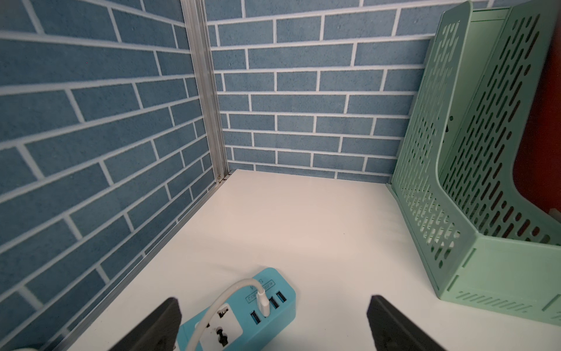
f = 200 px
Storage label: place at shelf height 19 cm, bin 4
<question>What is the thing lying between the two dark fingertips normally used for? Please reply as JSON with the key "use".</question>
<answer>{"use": "supplying electricity to several plugged-in devices"}</answer>
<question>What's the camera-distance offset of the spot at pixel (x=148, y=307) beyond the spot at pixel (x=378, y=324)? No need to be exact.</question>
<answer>Approximately 14 centimeters</answer>
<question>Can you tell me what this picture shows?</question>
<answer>It shows a blue power strip and a green slotted plastic holder on a white surface, in a corner with blue brick-patterned walls.</answer>
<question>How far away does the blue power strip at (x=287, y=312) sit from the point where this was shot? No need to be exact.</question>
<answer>Approximately 19 centimeters</answer>
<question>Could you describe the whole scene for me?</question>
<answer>A white tabletop sits in a corner where two walls have a blue brick pattern with pale lines. A blue power strip with a white cable lies near the front, and a pale green perforated holder stands on the right with something red in it or behind it. Two dark gripper fingers poke in at the bottom edge.</answer>
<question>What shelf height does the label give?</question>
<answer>The label gives a shelf height of 19 cm.</answer>
